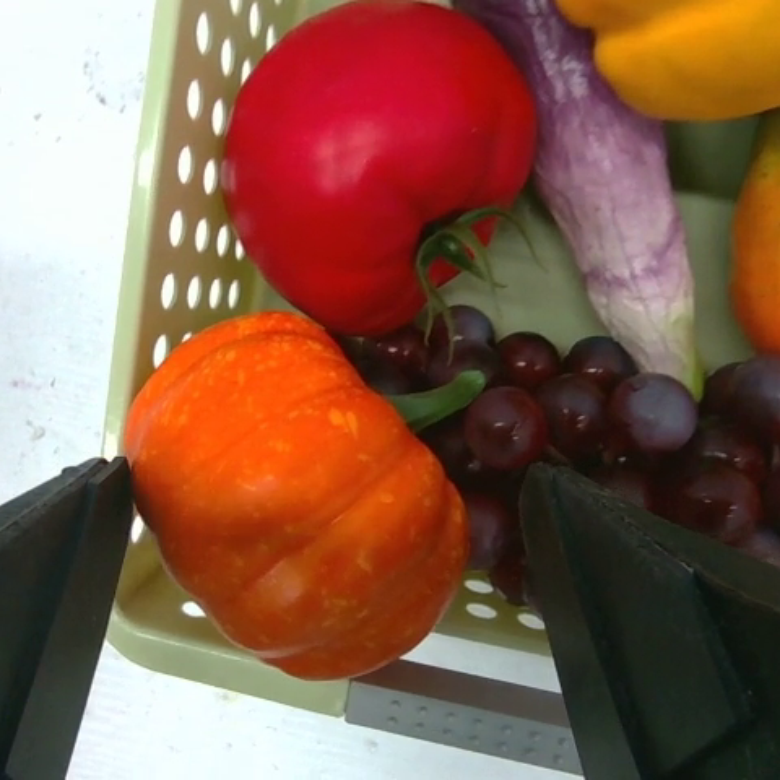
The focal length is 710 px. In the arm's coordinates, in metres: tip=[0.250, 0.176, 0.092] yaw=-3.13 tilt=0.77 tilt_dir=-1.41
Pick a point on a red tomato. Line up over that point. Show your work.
Red tomato: pixel (381, 138)
Spot straight below the gripper: (325, 475)
Gap right in the image ≈ 0.011 m
Gap up in the image ≈ 0.071 m
Image right, in the arm's axes = (cos(yaw), sin(yaw)) = (cos(-3.13), sin(-3.13)) = (-1.000, -0.012)
Image up, in the arm's axes = (-sin(yaw), cos(yaw)) = (0.012, -1.000)
Move = gap right × image right + gap up × image up = 0.011 × (-1.000, -0.012) + 0.071 × (0.012, -1.000) = (-0.010, -0.071) m
Goal = tip + move = (0.250, 0.176) + (-0.010, -0.071) = (0.240, 0.105) m
Length of the move = √((-0.010)² + (-0.071)²) = 0.072 m
Already lined up (within 0.02 m)? 0.072 ≥ 0.02, so no
